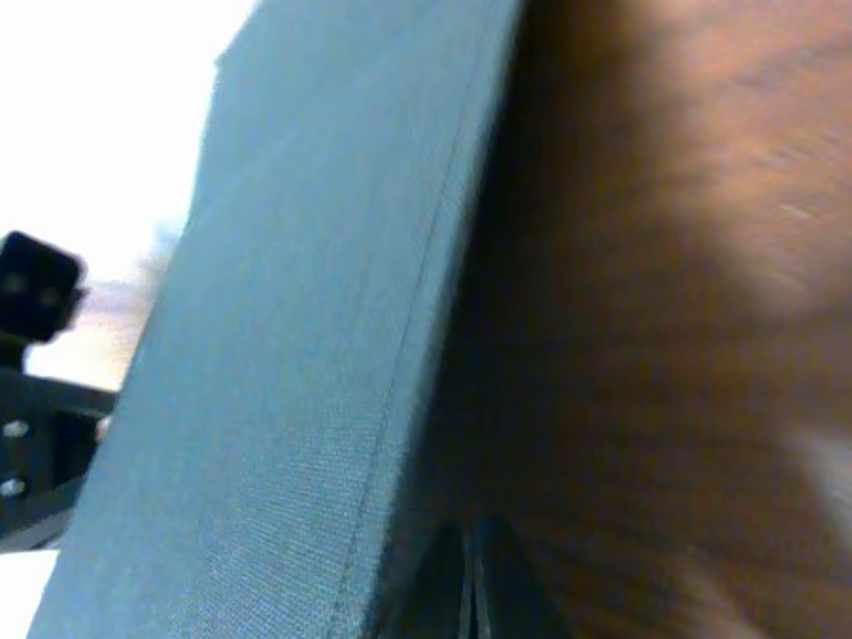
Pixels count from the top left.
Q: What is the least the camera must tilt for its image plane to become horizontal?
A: 54°
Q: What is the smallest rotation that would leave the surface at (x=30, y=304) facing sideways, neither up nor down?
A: 34°
